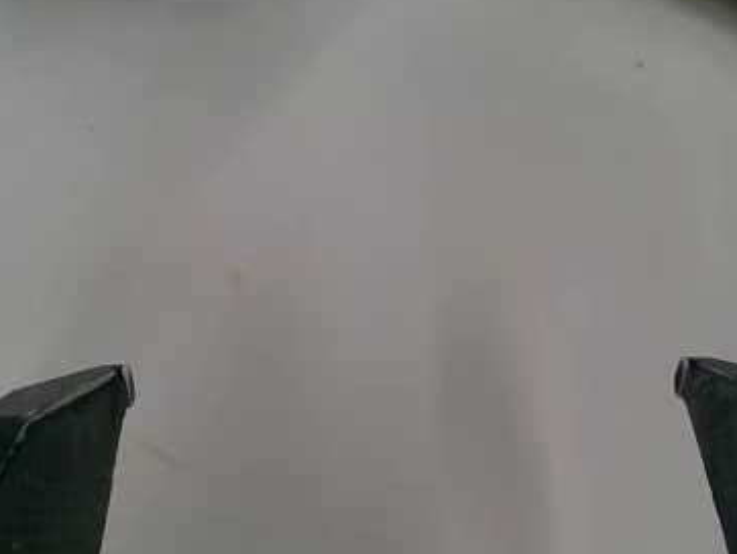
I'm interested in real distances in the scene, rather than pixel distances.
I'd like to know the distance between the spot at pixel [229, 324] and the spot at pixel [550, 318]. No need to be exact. 0.08 meters
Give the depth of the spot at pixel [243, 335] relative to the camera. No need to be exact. 0.19 meters
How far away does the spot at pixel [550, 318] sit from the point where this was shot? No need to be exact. 0.19 meters
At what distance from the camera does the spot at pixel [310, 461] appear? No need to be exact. 0.16 meters
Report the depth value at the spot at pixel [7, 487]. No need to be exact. 0.07 meters
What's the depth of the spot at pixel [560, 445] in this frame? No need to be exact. 0.17 meters
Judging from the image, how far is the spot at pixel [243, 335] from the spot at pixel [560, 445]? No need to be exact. 0.08 meters
